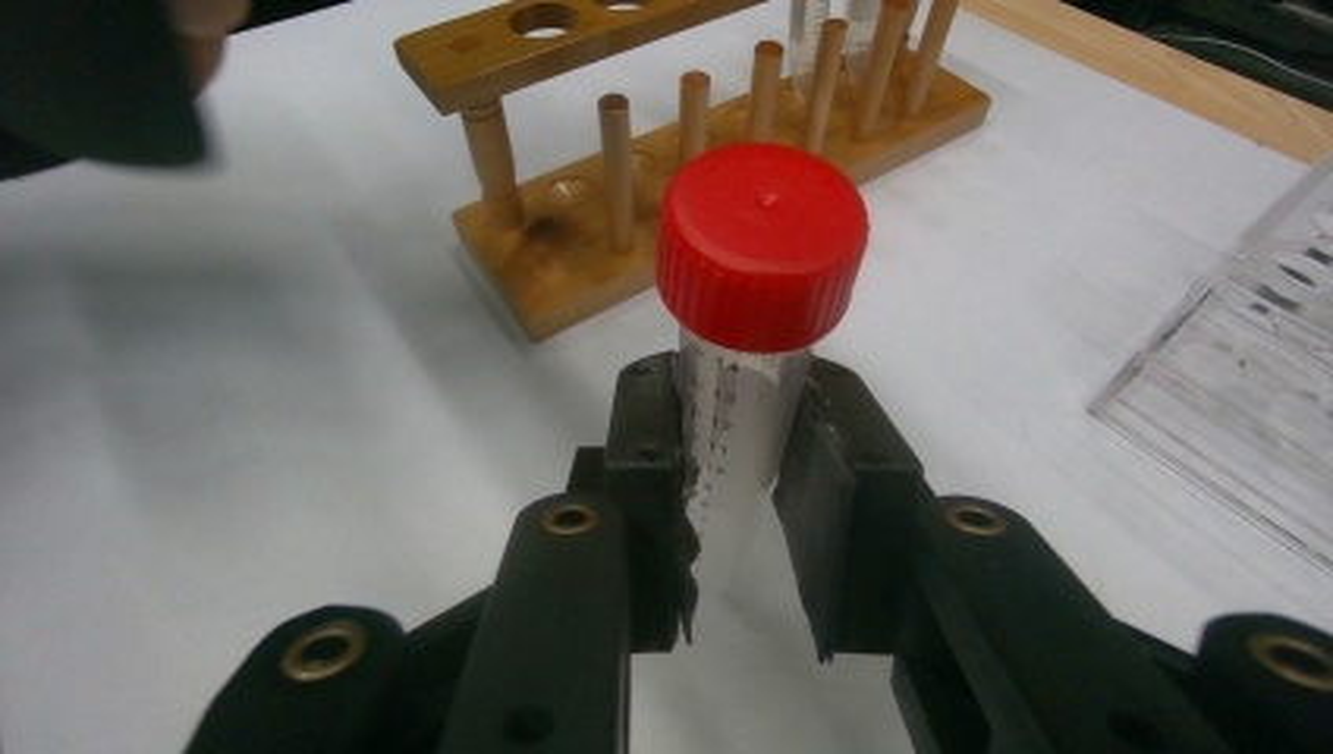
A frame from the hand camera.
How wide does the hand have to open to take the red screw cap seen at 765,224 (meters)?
0.016 meters
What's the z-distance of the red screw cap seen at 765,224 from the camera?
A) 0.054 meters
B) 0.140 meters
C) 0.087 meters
A) 0.054 meters
